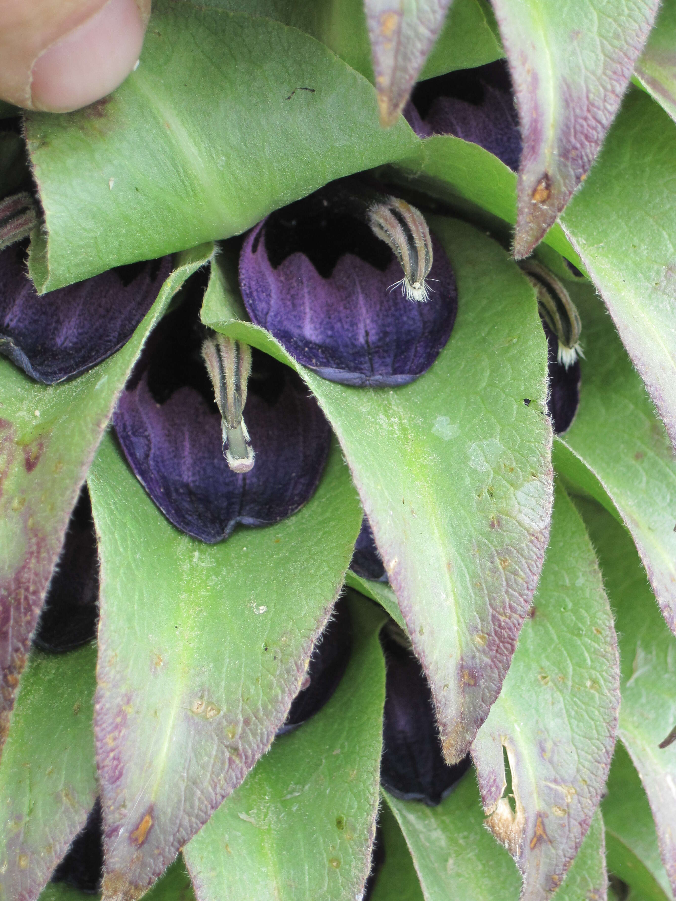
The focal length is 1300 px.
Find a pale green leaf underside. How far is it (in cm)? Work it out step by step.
Location: (450, 476)
Edges: (432, 223), (468, 746)
Span in pixels = √((468 - 432)² + (746 - 223)²) = 524 px
Real span ≈ 5.4 cm
Depth = focal length × real span / span in pixels = 1300 × 5.4 / 524 = 13.4 cm
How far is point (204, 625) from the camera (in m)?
0.138
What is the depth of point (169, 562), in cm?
14.0
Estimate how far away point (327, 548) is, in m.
0.139
